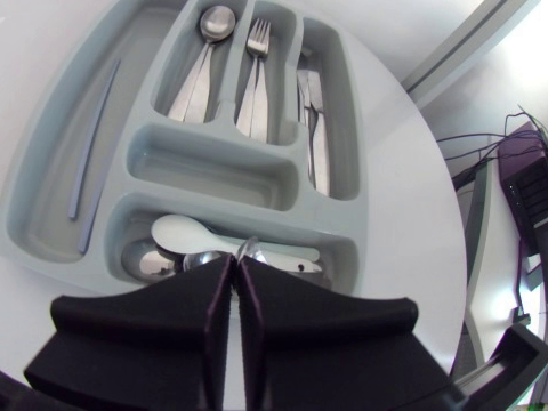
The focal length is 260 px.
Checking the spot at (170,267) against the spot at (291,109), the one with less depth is the spot at (170,267).
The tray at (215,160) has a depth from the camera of 0.193 m.
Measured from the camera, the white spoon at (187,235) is 0.169 m away.
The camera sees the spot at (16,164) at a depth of 0.111 m.
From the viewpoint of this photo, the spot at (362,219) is 0.211 m away.
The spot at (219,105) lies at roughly 0.185 m from the camera.
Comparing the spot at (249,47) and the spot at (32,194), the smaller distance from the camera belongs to the spot at (32,194).
